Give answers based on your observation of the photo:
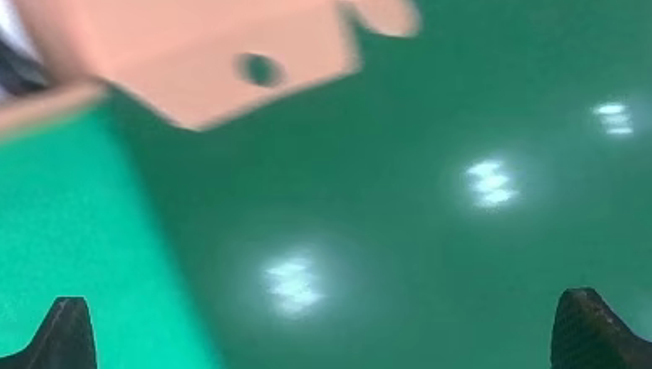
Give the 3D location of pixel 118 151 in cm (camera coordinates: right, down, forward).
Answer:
(-12.6, -1.9, 43.9)

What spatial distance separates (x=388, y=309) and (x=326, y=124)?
137 millimetres

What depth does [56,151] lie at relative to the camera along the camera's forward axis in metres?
0.42

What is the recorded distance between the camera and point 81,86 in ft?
1.29

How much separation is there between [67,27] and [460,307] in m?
0.34

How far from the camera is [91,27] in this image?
1.261ft

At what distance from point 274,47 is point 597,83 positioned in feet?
1.06

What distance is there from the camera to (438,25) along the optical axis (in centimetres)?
57.6

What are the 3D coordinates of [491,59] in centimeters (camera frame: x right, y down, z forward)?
(12.8, -9.6, 59.9)

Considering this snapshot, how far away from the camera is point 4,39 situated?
40.8 centimetres

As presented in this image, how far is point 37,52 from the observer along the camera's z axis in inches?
16.21

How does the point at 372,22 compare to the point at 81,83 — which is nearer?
the point at 81,83

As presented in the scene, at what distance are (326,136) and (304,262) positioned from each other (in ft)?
0.29

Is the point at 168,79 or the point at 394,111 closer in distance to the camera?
the point at 168,79

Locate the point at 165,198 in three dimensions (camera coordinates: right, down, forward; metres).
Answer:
(-0.099, 0.009, 0.446)

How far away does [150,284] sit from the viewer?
1.406 ft

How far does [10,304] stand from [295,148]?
0.687 feet

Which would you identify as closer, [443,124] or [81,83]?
[81,83]

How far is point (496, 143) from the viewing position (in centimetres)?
58.8

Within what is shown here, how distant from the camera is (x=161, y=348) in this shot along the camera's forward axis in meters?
0.42

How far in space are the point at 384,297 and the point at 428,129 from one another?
0.13m
